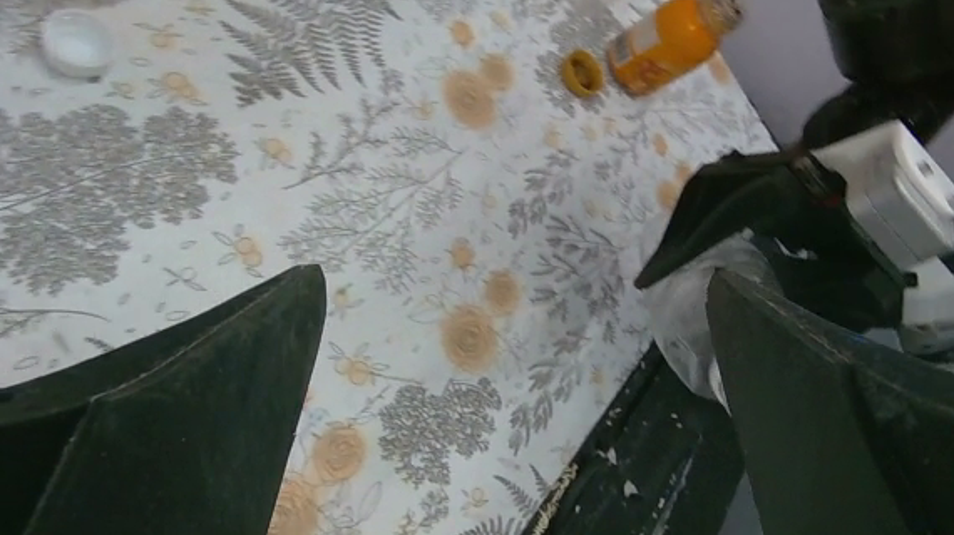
Which edge should a side-to-side scan start from, right or left, if the white cap at pixel (76, 39) is meant to come ahead of the bottle at pixel (675, 37)?
=> Left.
If the white cap at pixel (76, 39) should be pushed toward the bottle at pixel (675, 37), do the fingers go on its right or left side in the camera image?
=> Left.
Is it correct to say that the white cap at pixel (76, 39) sits nearer to the camera than the bottle at pixel (675, 37)?
=> Yes.
In a depth image where larger numbers mean farther from the camera, which would have the larger value, the white cap at pixel (76, 39) or the bottle at pixel (675, 37)?
=> The bottle.
